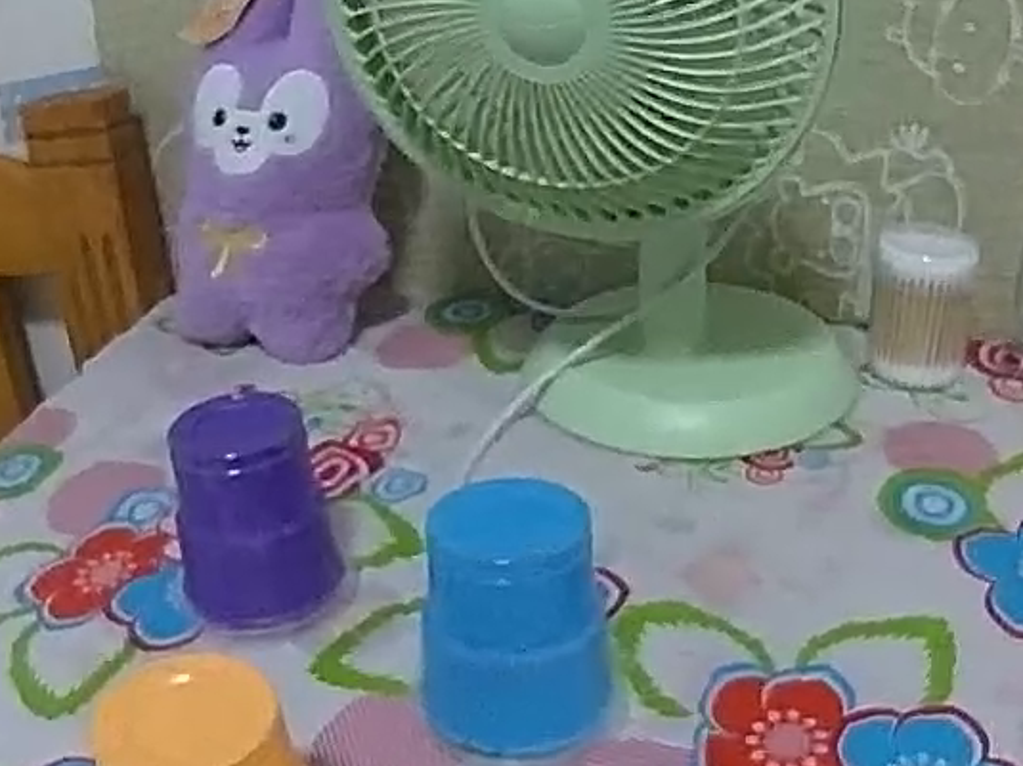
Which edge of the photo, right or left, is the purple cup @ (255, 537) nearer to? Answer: left
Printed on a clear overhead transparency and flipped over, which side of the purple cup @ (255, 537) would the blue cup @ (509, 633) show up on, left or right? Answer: left
